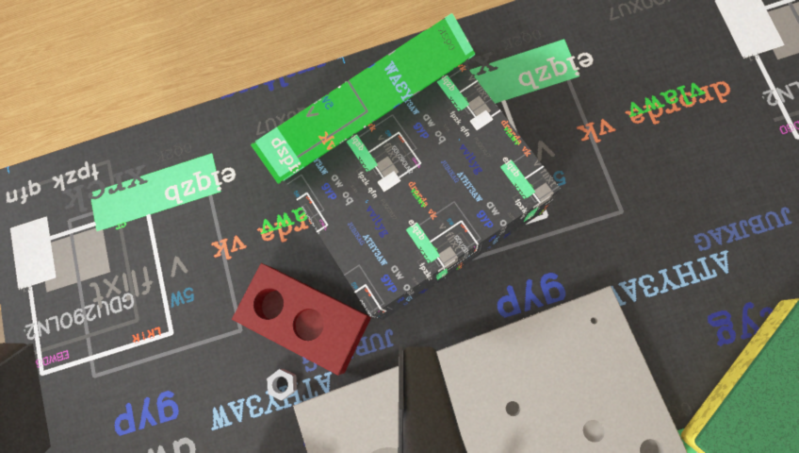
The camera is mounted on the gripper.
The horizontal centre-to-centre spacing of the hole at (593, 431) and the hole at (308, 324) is 17.7 cm.
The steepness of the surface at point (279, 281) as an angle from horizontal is 0°.
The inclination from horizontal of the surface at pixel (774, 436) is 0°.
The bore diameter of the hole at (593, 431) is 1.2 cm.
